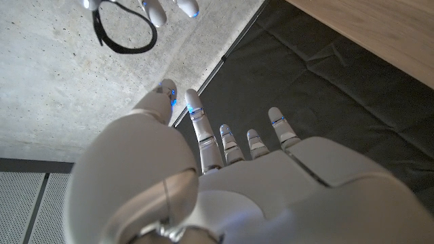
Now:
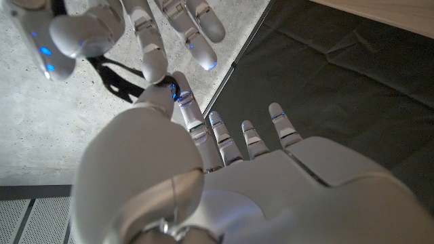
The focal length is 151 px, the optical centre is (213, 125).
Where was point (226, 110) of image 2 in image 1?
[214, 102]
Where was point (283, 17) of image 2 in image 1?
[274, 19]
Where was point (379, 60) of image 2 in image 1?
[347, 74]
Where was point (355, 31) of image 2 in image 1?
[333, 44]
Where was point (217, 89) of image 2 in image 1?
[205, 80]
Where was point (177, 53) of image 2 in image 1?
[168, 38]
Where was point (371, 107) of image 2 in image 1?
[335, 113]
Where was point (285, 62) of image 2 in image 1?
[270, 62]
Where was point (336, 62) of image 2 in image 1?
[314, 70]
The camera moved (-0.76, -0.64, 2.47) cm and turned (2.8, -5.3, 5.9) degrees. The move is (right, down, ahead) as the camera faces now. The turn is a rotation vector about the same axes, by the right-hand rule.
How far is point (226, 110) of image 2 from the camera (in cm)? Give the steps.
Match in image 1: (214, 102)
Lens distortion: small
Without the rotation = (214, 102) rotated by (-2.8, 5.3, -5.9) degrees = (226, 109)
Disparity in y = 109 − 110 = -1 px, too small to triangulate
Estimated depth ≈ 80.1 cm
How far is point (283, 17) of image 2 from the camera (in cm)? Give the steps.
Match in image 1: (274, 19)
Lens distortion: small, but non-square pixels can throw off triangulation
Estimated depth ≈ 62.8 cm
